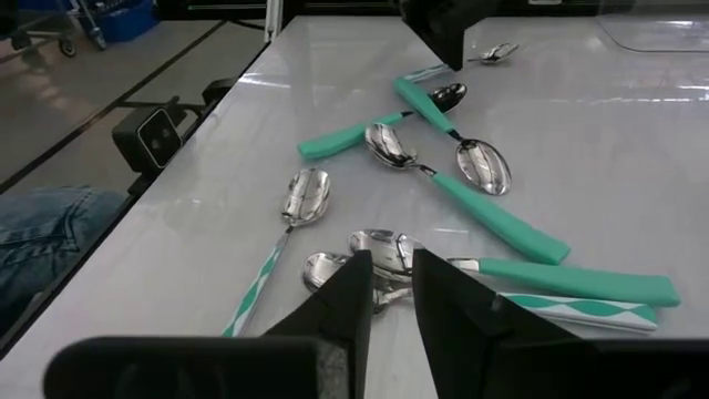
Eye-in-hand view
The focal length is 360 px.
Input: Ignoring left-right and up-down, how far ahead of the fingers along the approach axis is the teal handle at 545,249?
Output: 10.9 cm
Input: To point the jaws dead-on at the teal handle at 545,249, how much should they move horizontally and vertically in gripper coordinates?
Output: 11.2 cm right, then 5.5 cm down
